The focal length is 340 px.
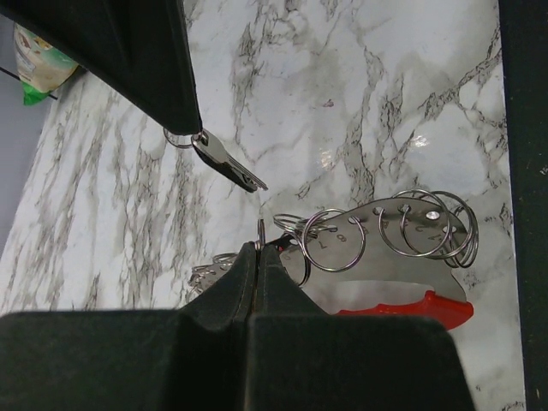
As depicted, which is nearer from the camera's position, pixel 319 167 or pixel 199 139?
pixel 199 139

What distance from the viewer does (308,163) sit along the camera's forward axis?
245 millimetres

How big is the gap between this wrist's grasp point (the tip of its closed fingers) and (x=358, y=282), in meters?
0.079

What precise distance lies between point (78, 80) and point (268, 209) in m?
0.518

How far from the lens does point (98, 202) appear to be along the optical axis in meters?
0.413

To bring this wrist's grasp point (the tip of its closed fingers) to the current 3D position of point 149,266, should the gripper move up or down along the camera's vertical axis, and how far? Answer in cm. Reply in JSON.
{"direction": "down", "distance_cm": 3.6}

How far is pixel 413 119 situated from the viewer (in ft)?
0.683

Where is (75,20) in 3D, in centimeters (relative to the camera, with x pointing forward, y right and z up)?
(12.1, -7.3, 6.9)

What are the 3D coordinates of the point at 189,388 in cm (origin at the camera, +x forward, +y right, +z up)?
(4.1, -1.1, -2.2)

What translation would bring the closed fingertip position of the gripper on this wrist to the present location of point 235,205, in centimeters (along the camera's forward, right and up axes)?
(12.6, -2.7, 2.2)

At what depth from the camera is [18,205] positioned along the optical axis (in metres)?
0.578

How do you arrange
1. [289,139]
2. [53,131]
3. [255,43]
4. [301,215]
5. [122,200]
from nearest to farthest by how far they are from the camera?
[301,215]
[289,139]
[255,43]
[122,200]
[53,131]

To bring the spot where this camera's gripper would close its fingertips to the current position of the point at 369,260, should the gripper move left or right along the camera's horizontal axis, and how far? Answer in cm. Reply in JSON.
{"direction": "right", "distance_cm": 4.6}

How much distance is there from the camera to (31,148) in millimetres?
610

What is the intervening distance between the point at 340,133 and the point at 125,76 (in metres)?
0.147

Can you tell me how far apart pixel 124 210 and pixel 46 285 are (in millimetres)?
174

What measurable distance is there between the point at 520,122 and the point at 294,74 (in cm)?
16.6

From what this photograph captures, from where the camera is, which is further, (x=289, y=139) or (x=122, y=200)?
(x=122, y=200)

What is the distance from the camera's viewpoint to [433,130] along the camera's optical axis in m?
0.199

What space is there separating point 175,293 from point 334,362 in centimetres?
27.8

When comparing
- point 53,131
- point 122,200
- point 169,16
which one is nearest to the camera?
point 169,16

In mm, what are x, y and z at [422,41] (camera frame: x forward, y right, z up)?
(219, 96, 111)

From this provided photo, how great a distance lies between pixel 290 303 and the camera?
83mm

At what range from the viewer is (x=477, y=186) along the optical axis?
17.7 cm

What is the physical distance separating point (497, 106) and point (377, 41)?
99 millimetres

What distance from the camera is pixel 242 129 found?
296mm

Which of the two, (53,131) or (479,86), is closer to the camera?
(479,86)
